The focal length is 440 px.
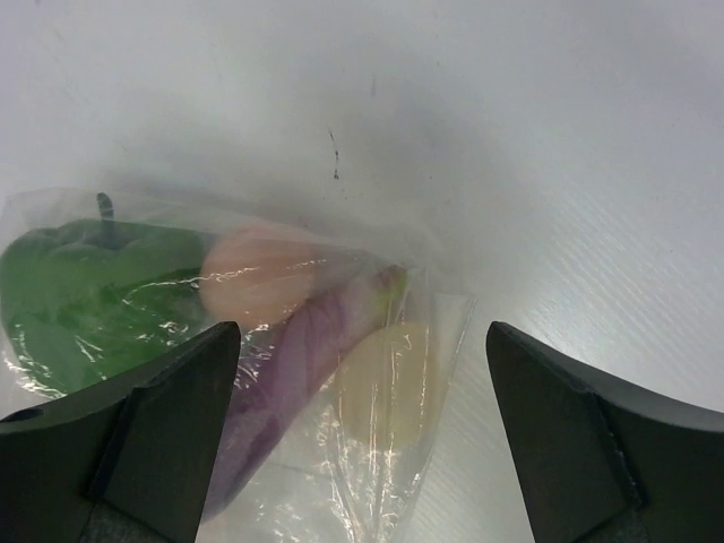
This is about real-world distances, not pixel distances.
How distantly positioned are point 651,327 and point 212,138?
22.9 cm

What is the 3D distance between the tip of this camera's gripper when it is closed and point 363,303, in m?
0.06

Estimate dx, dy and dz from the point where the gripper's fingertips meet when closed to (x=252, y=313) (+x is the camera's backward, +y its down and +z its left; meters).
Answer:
(-0.038, -0.004, 0.046)

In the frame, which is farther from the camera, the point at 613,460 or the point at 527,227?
the point at 527,227

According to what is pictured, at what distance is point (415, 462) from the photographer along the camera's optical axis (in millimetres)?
222

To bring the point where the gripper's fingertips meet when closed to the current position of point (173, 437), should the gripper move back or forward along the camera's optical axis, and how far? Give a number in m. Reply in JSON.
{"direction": "back", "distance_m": 0.049}

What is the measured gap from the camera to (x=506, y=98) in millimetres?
200

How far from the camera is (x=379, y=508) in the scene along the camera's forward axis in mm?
227

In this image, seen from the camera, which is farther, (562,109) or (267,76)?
(267,76)

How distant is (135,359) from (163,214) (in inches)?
3.65

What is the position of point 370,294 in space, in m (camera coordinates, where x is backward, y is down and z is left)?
(-0.210, 0.009, -0.002)

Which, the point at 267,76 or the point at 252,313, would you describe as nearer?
the point at 252,313

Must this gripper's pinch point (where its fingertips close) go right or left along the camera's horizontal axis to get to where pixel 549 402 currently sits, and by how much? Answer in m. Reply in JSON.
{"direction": "right", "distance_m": 0.044}

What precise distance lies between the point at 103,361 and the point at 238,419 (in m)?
0.06

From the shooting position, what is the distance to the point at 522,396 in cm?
12.0

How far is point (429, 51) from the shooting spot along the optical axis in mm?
204

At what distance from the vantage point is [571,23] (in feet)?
0.63

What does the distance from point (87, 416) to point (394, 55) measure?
0.635 ft

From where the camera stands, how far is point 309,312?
0.20m

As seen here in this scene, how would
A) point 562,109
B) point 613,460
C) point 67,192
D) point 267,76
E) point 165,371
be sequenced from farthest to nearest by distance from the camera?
point 67,192
point 267,76
point 562,109
point 165,371
point 613,460

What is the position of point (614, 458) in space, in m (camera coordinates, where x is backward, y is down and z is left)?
(-0.075, 0.031, -0.043)

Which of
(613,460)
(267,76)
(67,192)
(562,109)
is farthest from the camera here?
(67,192)

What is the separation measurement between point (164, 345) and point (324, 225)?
9.1 centimetres

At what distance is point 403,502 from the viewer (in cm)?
22.6

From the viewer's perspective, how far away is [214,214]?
228 millimetres

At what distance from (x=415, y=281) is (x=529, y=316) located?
0.06 meters

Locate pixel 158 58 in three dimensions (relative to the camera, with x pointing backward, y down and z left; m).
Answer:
(-0.226, -0.113, 0.107)
